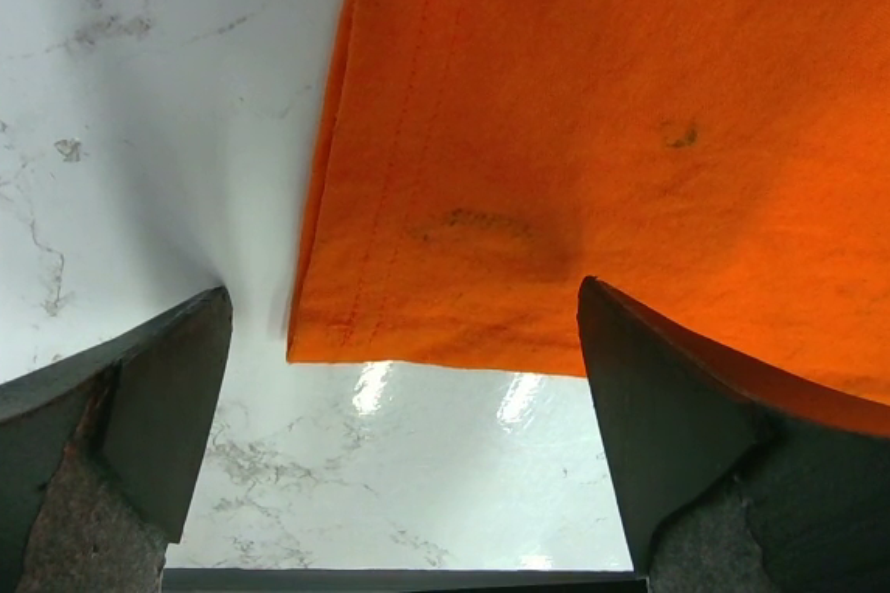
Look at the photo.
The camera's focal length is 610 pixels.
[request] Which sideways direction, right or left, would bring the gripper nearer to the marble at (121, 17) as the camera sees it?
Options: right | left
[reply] left
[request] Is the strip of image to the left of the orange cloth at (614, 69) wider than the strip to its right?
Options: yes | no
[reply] yes
